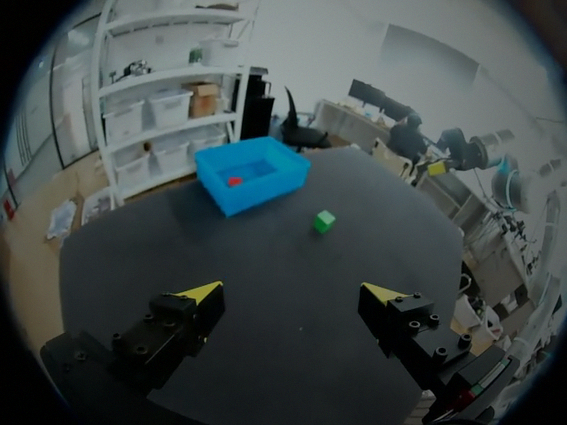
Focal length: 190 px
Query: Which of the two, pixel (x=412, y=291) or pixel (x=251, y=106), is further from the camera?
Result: Pixel (x=251, y=106) is the farther one.
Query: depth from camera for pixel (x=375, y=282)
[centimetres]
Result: Pixel (x=375, y=282) sits about 31.9cm away.
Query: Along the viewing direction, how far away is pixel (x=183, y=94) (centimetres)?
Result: Roughly 88.0cm.
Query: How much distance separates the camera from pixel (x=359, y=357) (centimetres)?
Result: About 21.2cm from the camera.
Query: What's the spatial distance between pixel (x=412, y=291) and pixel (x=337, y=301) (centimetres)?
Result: It comes to 18.8cm.
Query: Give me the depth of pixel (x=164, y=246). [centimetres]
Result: 26.6cm.
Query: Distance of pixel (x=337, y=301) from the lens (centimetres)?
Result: Estimated at 28.1cm.
